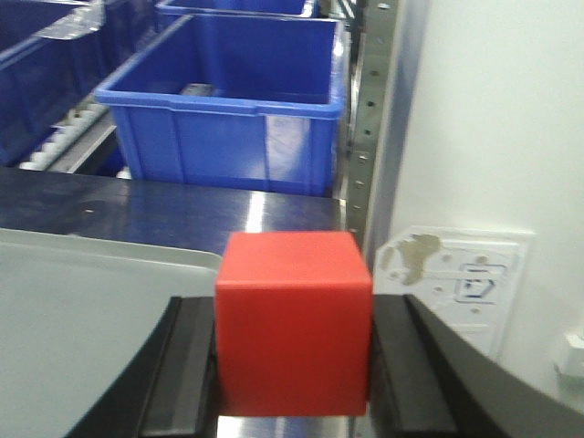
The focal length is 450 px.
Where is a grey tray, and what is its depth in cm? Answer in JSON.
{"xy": [74, 319], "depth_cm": 42.9}
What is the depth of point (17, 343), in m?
0.401
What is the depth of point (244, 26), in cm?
99.3
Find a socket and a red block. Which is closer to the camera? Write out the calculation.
Socket: at (456, 275), depth ≈ 95.0 cm
Red block: at (294, 319), depth ≈ 9.4 cm
Compare the depths: 9.4 < 95.0
Closer to the camera: red block
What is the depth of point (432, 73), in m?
0.800
